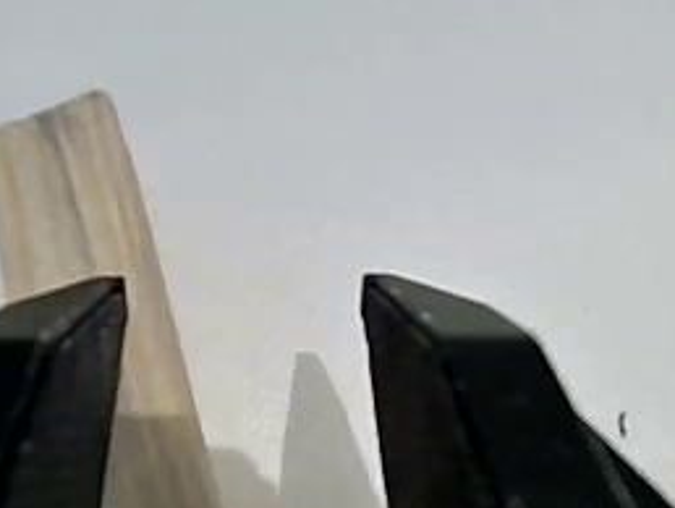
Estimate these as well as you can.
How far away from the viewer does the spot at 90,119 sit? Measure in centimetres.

It's about 14.1 centimetres away.

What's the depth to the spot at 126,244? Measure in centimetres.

Looks like 13.2 centimetres.

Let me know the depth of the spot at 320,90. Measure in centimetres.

Roughly 14.9 centimetres from the viewpoint.

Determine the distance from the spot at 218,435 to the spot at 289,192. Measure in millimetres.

Straight line: 44 millimetres.

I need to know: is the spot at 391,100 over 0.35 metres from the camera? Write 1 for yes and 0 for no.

0

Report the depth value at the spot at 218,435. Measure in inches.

I'd say 4.9 inches.

